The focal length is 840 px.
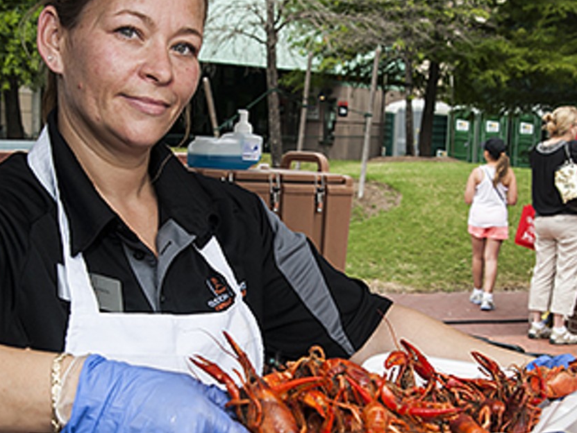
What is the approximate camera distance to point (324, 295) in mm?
2312

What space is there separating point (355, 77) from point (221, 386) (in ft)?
88.9

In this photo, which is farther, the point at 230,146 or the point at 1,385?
the point at 230,146

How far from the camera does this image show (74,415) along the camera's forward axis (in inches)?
51.8

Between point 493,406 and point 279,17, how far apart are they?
19.7 m

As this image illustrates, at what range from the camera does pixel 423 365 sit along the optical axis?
1.82m

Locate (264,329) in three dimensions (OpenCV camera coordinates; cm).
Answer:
(-7, 31, 231)

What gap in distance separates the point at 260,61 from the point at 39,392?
81.0ft

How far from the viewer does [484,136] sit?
3101 cm

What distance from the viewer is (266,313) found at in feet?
7.53

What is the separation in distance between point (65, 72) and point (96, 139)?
0.17 meters

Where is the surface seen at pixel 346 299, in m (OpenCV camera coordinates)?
(0.16, 0.23, 2.34)

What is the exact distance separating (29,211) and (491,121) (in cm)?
3038

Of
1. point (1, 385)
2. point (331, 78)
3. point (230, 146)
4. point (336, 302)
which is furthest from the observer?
point (331, 78)

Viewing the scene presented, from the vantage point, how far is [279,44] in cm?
2622

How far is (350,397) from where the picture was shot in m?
1.56

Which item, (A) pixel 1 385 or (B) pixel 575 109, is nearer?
(A) pixel 1 385

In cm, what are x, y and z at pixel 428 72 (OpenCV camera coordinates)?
(436, -448, 2715)

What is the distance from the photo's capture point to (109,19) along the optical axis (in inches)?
76.8

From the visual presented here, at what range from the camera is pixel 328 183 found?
6394mm

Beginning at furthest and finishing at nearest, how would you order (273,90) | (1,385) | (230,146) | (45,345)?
(273,90), (230,146), (45,345), (1,385)

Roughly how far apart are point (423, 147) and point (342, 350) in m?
23.2

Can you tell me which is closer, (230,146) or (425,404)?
(425,404)
